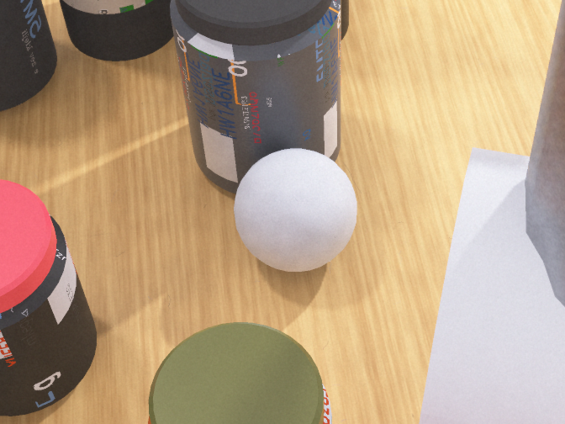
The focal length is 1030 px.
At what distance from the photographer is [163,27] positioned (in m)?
0.672

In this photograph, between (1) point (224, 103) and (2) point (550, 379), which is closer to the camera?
(2) point (550, 379)

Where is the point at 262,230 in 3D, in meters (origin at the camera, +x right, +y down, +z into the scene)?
(-0.010, 0.010, 0.524)

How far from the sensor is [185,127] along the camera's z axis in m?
0.636

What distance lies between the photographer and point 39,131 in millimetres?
639

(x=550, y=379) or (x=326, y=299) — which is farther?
(x=326, y=299)

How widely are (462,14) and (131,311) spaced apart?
0.995 feet

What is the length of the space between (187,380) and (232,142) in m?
0.196

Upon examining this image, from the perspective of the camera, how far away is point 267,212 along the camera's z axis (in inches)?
20.48

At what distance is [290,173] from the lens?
20.57 inches

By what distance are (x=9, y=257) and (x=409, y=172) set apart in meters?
0.250

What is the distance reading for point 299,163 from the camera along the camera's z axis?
0.527 m

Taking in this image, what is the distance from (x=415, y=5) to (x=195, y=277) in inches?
10.13

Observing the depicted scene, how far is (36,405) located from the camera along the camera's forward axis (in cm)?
50.8

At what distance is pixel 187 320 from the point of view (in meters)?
0.549

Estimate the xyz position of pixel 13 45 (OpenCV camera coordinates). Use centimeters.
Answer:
(-16.0, -9.9, 61.4)
